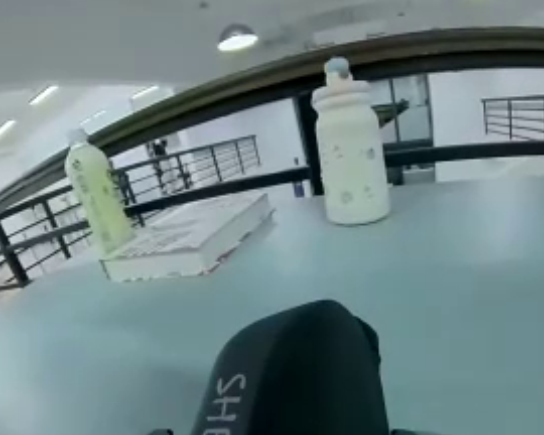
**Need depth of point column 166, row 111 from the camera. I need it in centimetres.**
71.5

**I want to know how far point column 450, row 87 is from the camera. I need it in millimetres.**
6941

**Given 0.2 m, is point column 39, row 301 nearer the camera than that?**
No.

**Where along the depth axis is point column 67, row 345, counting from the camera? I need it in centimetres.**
26.7

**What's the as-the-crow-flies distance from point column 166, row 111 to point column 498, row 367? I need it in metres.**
0.771

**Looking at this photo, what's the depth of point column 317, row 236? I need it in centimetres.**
38.8

